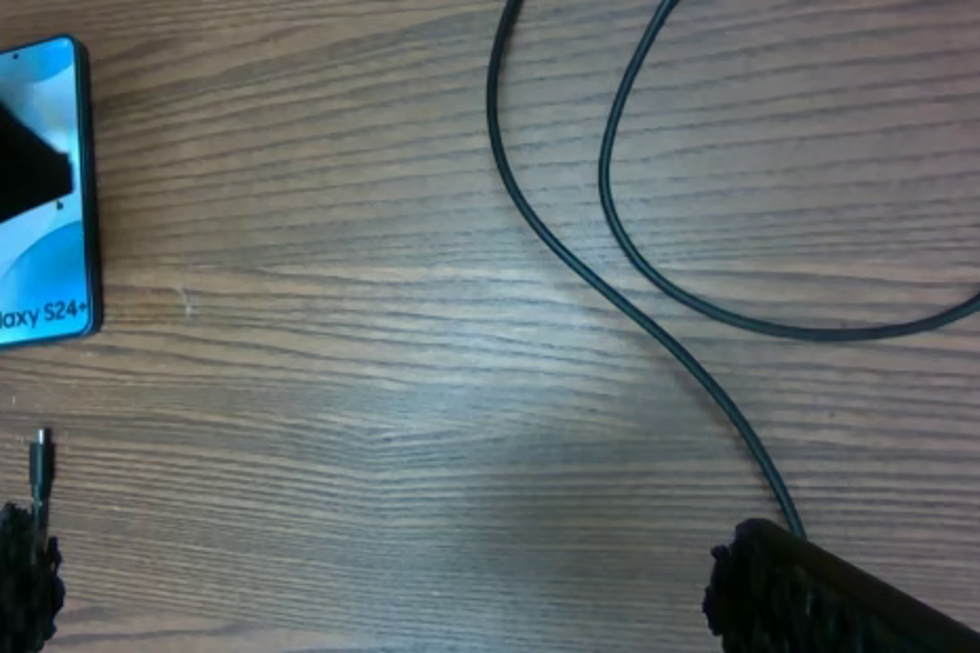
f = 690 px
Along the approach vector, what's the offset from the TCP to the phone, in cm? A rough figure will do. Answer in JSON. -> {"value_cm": 25}
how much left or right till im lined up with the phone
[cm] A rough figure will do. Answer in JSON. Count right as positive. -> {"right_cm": -19}
